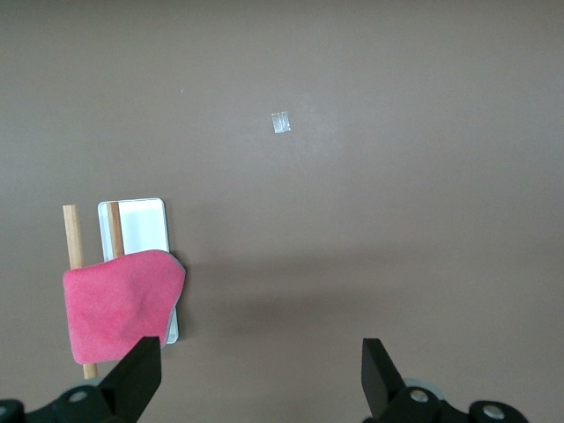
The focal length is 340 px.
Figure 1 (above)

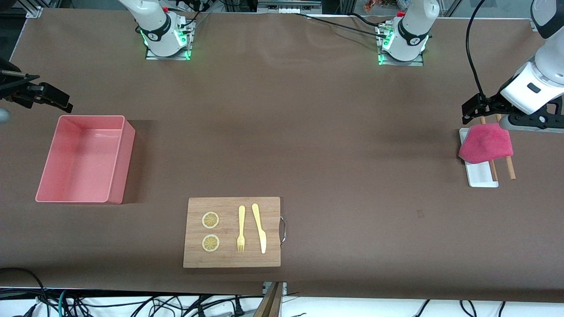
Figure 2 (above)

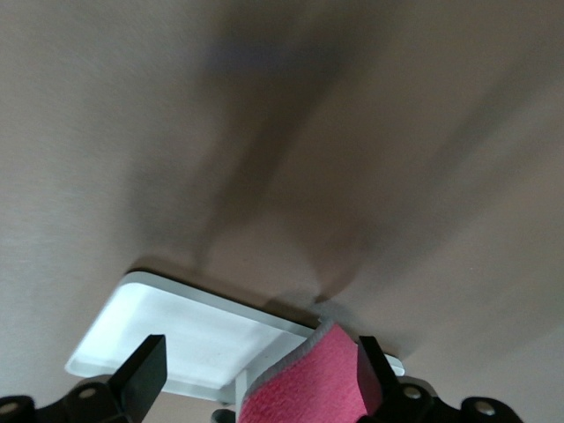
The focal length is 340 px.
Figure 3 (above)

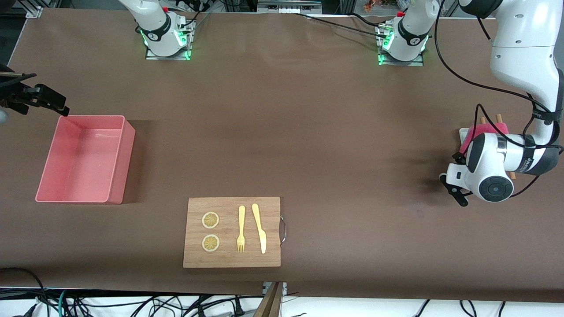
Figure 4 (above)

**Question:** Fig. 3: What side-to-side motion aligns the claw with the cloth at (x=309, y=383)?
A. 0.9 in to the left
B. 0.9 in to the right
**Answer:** B

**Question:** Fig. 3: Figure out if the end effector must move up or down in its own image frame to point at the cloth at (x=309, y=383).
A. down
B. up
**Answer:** A

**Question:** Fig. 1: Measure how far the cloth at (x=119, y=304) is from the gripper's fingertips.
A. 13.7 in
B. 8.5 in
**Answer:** A

